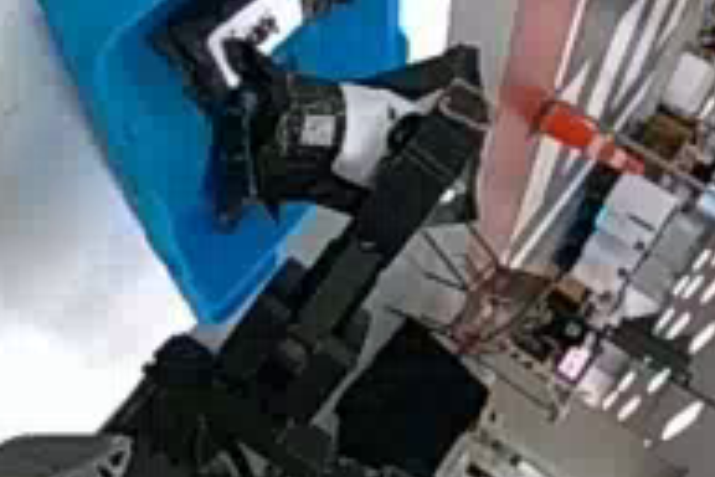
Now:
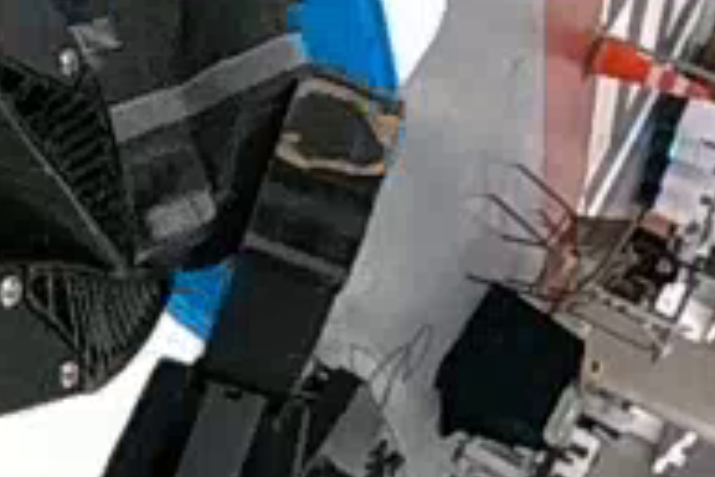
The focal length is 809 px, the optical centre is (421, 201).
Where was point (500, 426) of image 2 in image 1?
[394, 461]
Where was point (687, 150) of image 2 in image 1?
[612, 221]
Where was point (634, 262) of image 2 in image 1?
[546, 321]
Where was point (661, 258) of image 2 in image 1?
[570, 322]
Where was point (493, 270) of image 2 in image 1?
[411, 305]
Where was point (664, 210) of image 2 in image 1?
[582, 275]
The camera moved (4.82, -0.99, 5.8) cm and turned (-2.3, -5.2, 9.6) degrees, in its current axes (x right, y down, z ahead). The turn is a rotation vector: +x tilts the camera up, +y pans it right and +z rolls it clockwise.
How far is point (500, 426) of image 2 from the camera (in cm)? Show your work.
Same point in image 1: (394, 461)
Lens distortion: small
Without the rotation = (394, 461) rotated by (2.3, 5.2, -9.6) degrees = (508, 421)
Shift in x = 508 - 500 = 8 px, too small to triangulate
Estimated depth: about 495.8 cm
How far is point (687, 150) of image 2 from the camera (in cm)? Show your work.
Same point in image 1: (612, 221)
Lens distortion: small
Without the rotation = (612, 221) rotated by (2.3, 5.2, -9.6) degrees = (689, 149)
Shift in x = 689 - 687 = 2 px, too small to triangulate
Estimated depth: about 898.3 cm
